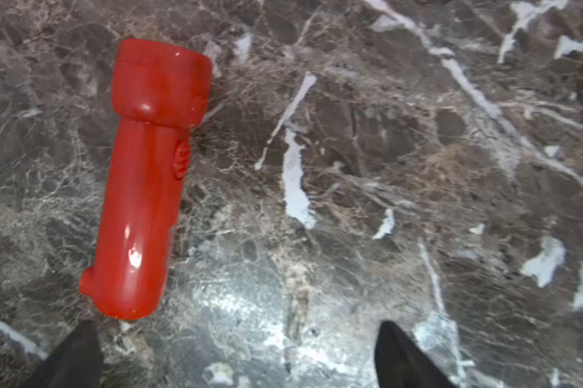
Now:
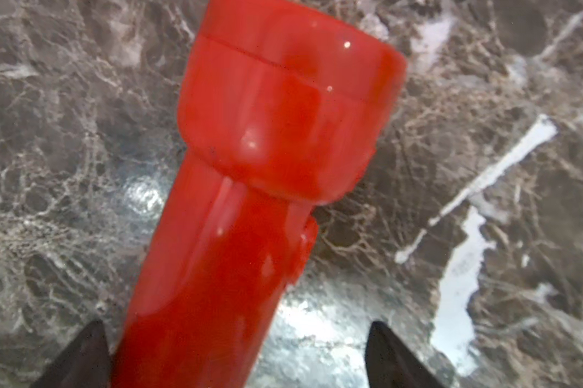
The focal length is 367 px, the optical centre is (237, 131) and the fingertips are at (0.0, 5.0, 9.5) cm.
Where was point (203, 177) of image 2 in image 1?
[127, 125]
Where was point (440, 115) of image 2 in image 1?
[257, 83]
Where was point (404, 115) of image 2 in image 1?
[240, 88]
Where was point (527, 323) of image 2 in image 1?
[334, 187]
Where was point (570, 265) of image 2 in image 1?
[346, 147]
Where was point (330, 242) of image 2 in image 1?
[218, 167]
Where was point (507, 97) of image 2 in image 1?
[287, 67]
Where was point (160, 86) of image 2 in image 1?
[109, 103]
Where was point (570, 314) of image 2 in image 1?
[355, 175]
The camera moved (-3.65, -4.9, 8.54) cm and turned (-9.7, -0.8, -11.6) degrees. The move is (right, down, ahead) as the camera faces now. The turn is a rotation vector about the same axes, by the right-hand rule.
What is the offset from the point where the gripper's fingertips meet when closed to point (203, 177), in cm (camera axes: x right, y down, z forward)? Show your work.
Match in image 1: (127, 125)
Lens distortion: small
Corrected for the turn = (127, 125) rotated by (9.7, 0.8, 11.6) degrees = (140, 41)
Shift in y = 41 - 177 = -136 px
Pixels from centre = 41 - 131 = -90 px
Depth = (focal length * move down - pixels from centre * move ahead) / shift = (367 * (-4.9) - (-90) * 8.54) / (-136) = (-1798.3 - (-768.6)) / (-136) = -1029.7 / (-136) = 7.6 cm
Right of the camera = (x - centre x) * depth / focal length = (203 - 237) * 7.6 / 367 = -0.7 cm
Down from the camera = (y - centre y) * depth / focal length = (177 - 131) * 7.6 / 367 = 1.0 cm
Offset = (right, down, depth) - fingertips = (-0.7, 1.0, 7.6) - (0.0, 5.0, 9.5) = (-0.7, -4.0, -1.9) cm
Between the fingers? no
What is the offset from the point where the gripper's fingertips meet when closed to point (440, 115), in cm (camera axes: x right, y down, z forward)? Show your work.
Match in image 1: (257, 83)
Lens distortion: small
Corrected for the turn = (257, 83) rotated by (9.7, 0.8, 11.6) degrees = (279, 24)
Shift in x = 279 - 440 = -161 px
Pixels from centre = 279 - 237 = 42 px
Depth = (focal length * move right - pixels from centre * move ahead) / shift = (367 * (-3.65) - 42 * 8.54) / (-161) = (-1339.55 - 358.68) / (-161) = -1698.23 / (-161) = 10.5 cm
Right of the camera = (x - centre x) * depth / focal length = (440 - 237) * 10.5 / 367 = 5.8 cm
Down from the camera = (y - centre y) * depth / focal length = (115 - 131) * 10.5 / 367 = -0.5 cm
Offset = (right, down, depth) - fingertips = (5.8, -0.5, 10.5) - (0.0, 5.0, 9.5) = (5.8, -5.5, 1.0) cm
Between the fingers? no
